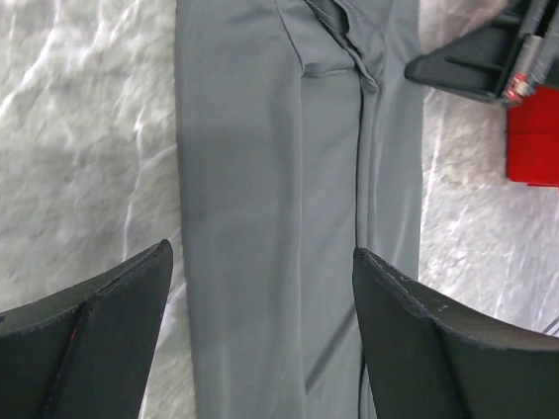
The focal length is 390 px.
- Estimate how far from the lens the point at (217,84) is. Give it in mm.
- About 245 millimeters from the camera.
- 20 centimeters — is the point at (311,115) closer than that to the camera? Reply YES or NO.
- NO
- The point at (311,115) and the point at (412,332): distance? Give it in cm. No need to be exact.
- Best guess: 23 centimeters.
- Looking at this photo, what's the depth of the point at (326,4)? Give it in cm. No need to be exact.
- About 29 centimeters.
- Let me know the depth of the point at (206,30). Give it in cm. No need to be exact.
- About 24 centimeters from the camera.
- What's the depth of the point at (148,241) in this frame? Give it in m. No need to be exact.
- The depth is 0.23 meters.
